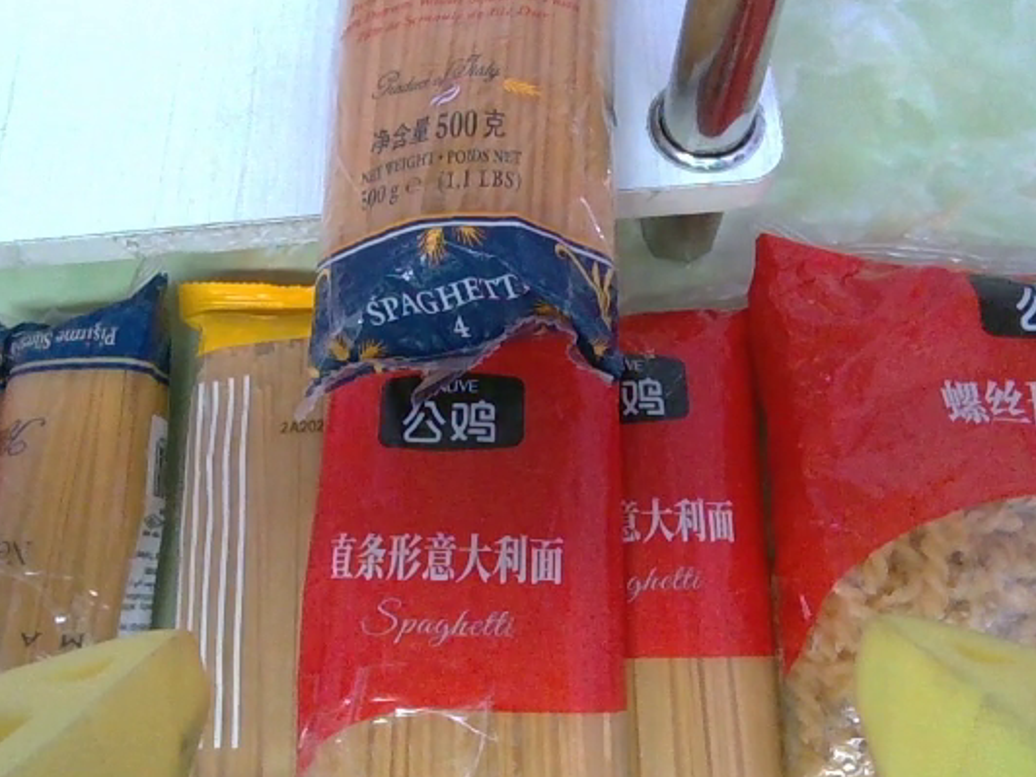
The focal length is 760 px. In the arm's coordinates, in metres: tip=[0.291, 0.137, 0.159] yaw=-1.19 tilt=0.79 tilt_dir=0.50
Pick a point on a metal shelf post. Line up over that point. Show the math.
Metal shelf post: at (735, 12)
Where the gripper would land: (578, 648)
Offset right in the image: about 0.043 m
Offset up in the image: about 0.125 m
Image right, in the arm's axes = (cos(yaw), sin(yaw)) = (cos(-1.19), sin(-1.19)) = (0.372, -0.928)
Image up, in the arm's axes = (-sin(yaw), cos(yaw)) = (0.928, 0.372)
Move = offset right * image right + offset up * image up = 0.043 * (0.372, -0.928) + 0.125 * (0.928, 0.372) = (0.132, 0.007) m
Target = tip + move = (0.291, 0.137) + (0.132, 0.007) = (0.423, 0.144) m
Length of the move = sqrt(0.132^2 + 0.007^2) = 0.132 m
Lined up before moving (within 0.02 m)? 0.132 >= 0.02, so no
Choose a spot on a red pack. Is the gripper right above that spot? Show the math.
Red pack: at (462, 557)
Where the gripper would land: (578, 648)
Offset right in the image: about -0.028 m
Offset up in the image: about 0.022 m
Image right, in the arm's axes = (cos(yaw), sin(yaw)) = (cos(-1.19), sin(-1.19)) = (0.372, -0.928)
Image up, in the arm's axes = (-sin(yaw), cos(yaw)) = (0.928, 0.372)
Move = offset right * image right + offset up * image up = -0.028 * (0.372, -0.928) + 0.022 * (0.928, 0.372) = (0.010, 0.034) m
Target = tip + move = (0.291, 0.137) + (0.010, 0.034) = (0.301, 0.171) m
Length of the move = sqrt(0.010^2 + 0.034^2) = 0.035 m
Lined up (within 0.02 m)? 0.035 >= 0.02, so no
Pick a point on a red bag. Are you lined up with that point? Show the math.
Red bag: at (949, 480)
Where the gripper would land: (578, 648)
Offset right in the image: about 0.098 m
Offset up in the image: about 0.038 m
Image right, in the arm's axes = (cos(yaw), sin(yaw)) = (cos(-1.19), sin(-1.19)) = (0.372, -0.928)
Image up, in the arm's axes = (-sin(yaw), cos(yaw)) = (0.928, 0.372)
Move = offset right * image right + offset up * image up = 0.098 * (0.372, -0.928) + 0.038 * (0.928, 0.372) = (0.072, -0.077) m
Target = tip + move = (0.291, 0.137) + (0.072, -0.077) = (0.363, 0.060) m
Length of the move = sqrt(0.072^2 + (-0.077)^2) = 0.105 m
Lined up (within 0.02 m)? 0.105 >= 0.02, so no
